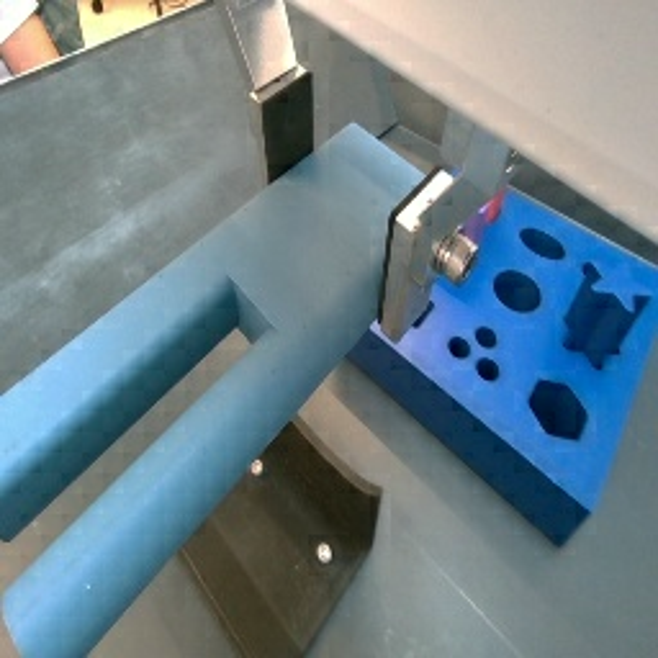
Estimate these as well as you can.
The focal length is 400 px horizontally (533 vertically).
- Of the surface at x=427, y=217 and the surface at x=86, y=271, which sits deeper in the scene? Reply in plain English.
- The surface at x=86, y=271 is more distant.
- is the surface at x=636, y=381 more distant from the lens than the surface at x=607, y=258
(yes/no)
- no
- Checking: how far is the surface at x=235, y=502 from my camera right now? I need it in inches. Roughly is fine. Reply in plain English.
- That's 12 in.
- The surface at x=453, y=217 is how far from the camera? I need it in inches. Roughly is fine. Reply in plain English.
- About 4 in from the camera.
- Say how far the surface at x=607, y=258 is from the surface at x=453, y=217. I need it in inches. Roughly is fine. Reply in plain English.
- Straight line: 15 in.
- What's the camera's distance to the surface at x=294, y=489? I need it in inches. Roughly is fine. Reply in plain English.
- 13 in from the camera.
